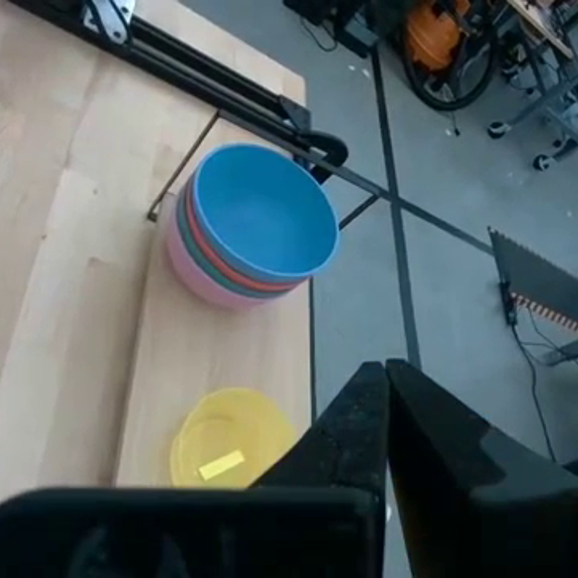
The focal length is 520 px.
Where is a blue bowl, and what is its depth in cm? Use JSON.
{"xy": [264, 209], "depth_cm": 54.4}
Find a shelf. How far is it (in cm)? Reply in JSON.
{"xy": [135, 370], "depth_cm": 46.6}
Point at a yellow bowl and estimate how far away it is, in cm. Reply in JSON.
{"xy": [233, 442], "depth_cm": 49.2}
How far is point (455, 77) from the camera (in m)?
3.373
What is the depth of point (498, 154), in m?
3.602
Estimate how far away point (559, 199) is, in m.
3.932
